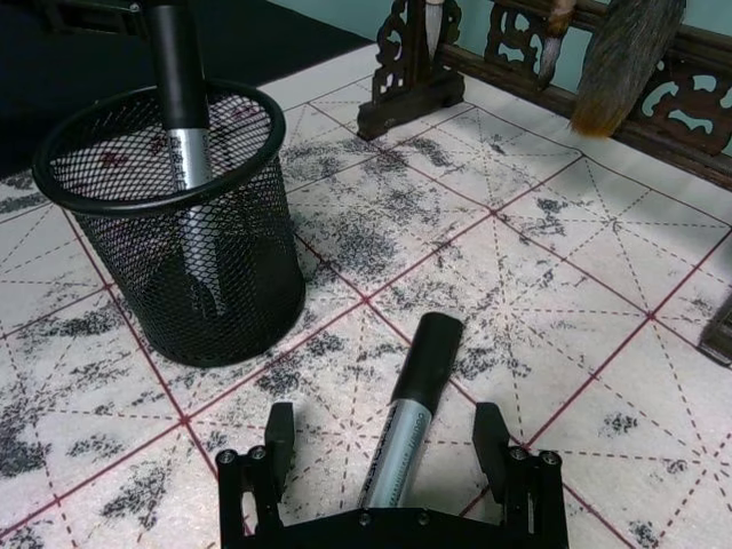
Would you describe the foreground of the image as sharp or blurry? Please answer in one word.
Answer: Sharp
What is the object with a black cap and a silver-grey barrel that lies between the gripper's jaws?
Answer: It is a marker pen.
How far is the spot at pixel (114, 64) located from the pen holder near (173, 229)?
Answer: Roughly 38.7 cm.
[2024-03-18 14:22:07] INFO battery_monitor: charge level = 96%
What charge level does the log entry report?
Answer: The log entry reports a charge level of 96%.
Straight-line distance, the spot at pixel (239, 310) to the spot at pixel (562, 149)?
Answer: Roughly 26.0 cm.
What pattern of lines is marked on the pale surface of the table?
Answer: The surface is marked with a grid of solid red lines, with dashed lines crossing inside the squares.
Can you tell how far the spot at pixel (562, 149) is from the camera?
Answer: Roughly 32.5 cm.
